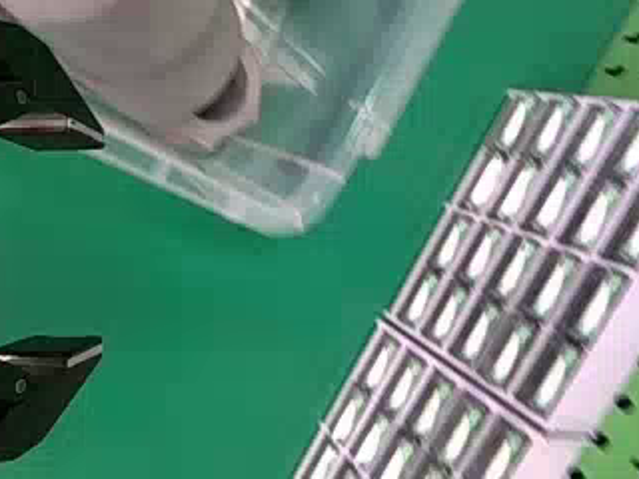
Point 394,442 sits 19.7 inches from the camera.
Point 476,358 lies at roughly 18.7 inches from the camera.
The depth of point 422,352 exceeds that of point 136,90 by 11.6 inches.
